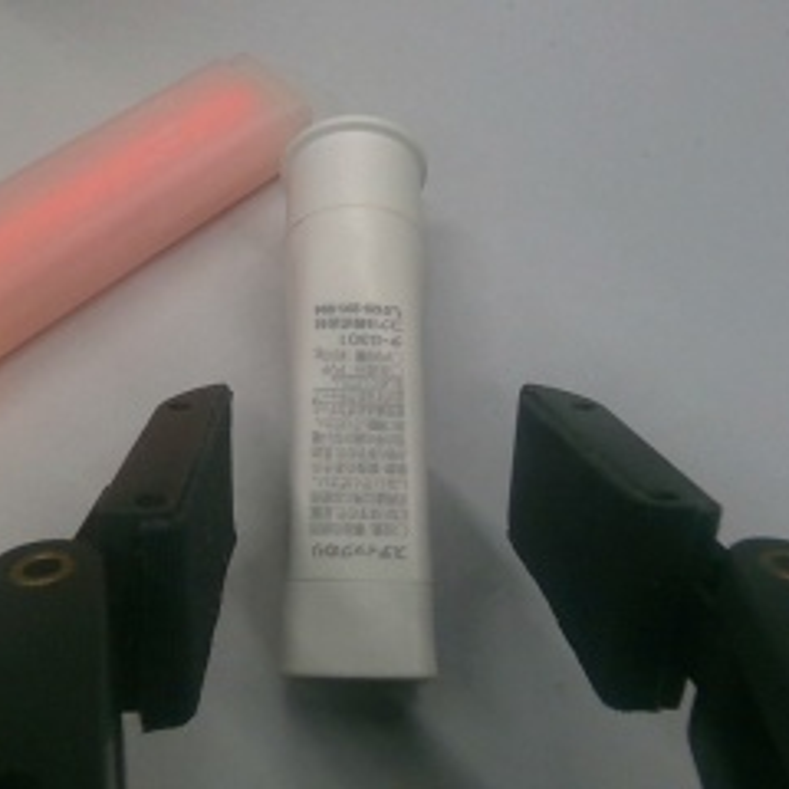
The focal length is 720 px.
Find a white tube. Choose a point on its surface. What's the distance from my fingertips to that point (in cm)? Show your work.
Where the fingertips would meet: pixel (356, 449), depth ≈ 11.2 cm
White tube: pixel (359, 632), depth ≈ 9.1 cm
Ahead = object depth - fingertip depth = 9.1 - 11.2 = -2.1 cm
Right of the fingertips ≈ -0.1 cm
Down from the fingertips ≈ 2.2 cm
Distance = √(ahead² + right² + down²) = √((-2.1)² + (-0.1)² + 2.2²) = 3.0 cm
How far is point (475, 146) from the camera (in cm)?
15.3
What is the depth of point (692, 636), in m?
0.069
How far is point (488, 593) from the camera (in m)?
0.111
